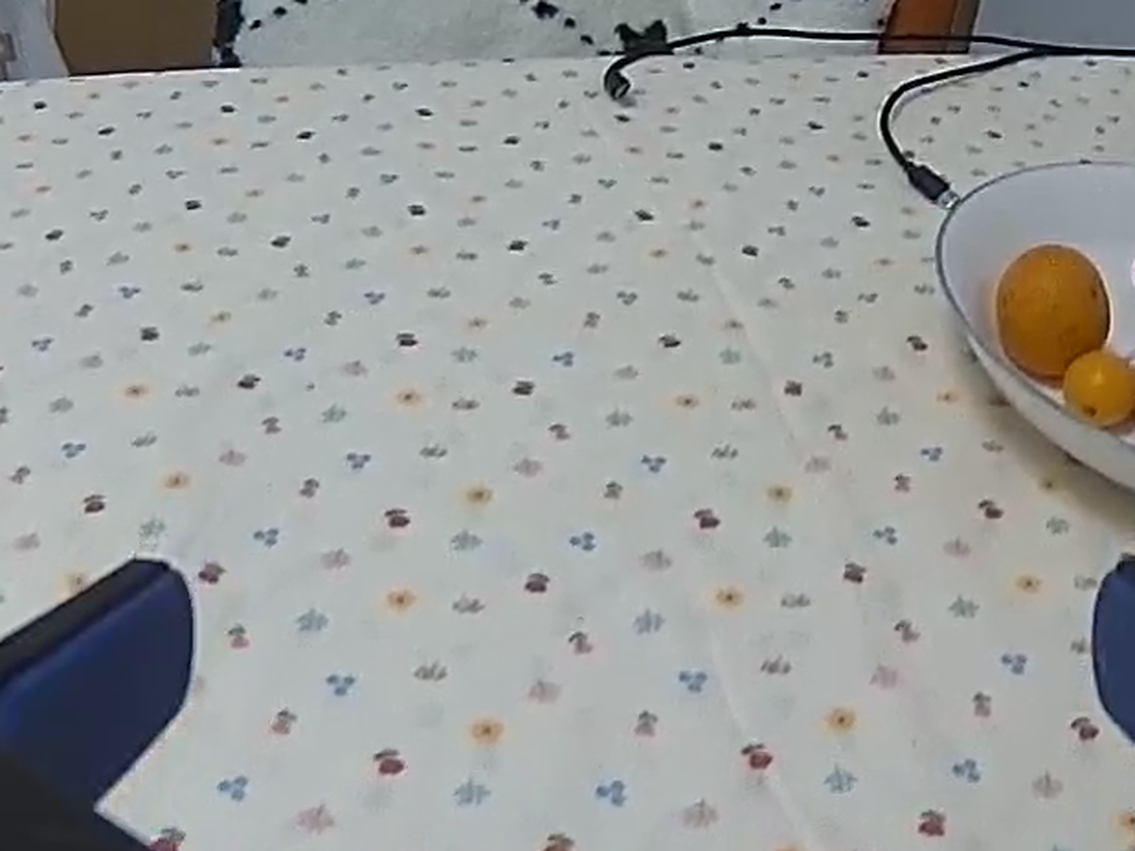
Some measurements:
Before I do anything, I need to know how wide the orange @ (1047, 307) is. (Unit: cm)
4.0
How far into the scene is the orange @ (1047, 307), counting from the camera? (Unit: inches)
17.1
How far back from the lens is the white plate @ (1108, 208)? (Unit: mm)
518
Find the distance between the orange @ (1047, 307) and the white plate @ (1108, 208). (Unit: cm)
10.4
